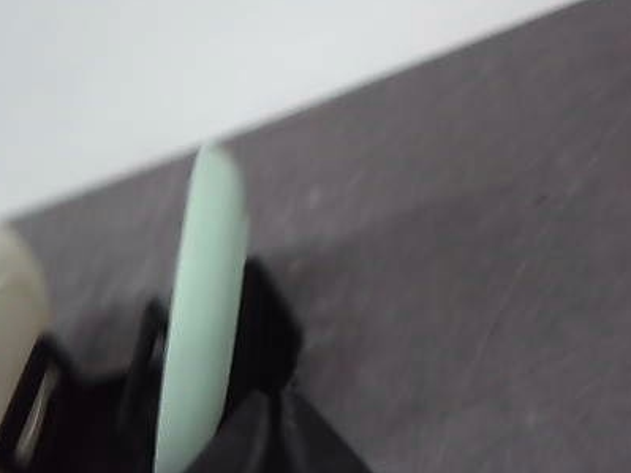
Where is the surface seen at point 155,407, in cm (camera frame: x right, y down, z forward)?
(-9.9, 10.6, 43.8)

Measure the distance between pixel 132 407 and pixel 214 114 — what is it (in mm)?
456

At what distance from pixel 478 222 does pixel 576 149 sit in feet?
0.31

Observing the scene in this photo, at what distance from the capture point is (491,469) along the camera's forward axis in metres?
0.37

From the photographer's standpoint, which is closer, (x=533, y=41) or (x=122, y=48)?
(x=533, y=41)

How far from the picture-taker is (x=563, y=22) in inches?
27.11

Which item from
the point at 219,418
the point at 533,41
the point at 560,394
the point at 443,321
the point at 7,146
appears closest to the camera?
the point at 219,418

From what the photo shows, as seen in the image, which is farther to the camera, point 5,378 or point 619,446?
point 5,378

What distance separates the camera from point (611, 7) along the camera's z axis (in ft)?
2.23

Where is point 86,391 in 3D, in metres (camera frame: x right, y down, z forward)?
(-0.169, 0.115, 0.518)

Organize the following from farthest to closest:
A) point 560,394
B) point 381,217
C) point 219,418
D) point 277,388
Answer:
point 381,217
point 277,388
point 560,394
point 219,418

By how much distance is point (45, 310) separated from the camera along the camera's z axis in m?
0.50

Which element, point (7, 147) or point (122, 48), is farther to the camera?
point (7, 147)

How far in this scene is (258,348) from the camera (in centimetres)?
40.4

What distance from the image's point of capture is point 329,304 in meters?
0.51

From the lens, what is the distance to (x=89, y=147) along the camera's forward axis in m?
0.82

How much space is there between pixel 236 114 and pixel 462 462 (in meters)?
0.51

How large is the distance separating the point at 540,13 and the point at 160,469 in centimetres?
59.1

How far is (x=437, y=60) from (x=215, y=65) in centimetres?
23.0

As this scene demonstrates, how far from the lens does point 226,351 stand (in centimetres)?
33.5

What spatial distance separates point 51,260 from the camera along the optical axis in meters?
0.73

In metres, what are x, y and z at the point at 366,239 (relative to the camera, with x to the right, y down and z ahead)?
(0.039, 0.002, 0.553)

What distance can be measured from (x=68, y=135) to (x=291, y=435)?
769 millimetres
